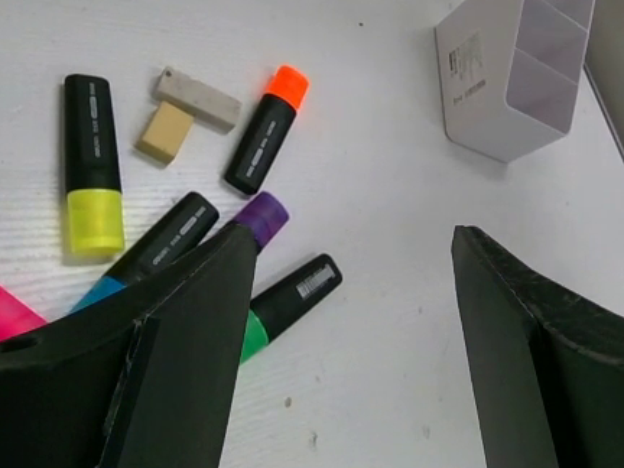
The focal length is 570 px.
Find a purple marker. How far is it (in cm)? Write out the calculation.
Position in the image: (259, 217)
Opposite edges: (247, 203), (276, 233)
Span in pixels = √((276 − 247)² + (233 − 203)²) = 42 px
Real span ≈ 2.6 cm
Depth = focal length × real span / span in pixels = 570 × 2.6 / 42 = 35.3 cm
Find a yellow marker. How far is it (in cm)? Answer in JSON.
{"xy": [93, 166], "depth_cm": 29.8}
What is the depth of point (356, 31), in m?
0.505
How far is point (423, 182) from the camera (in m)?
0.482
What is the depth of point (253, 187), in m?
0.361
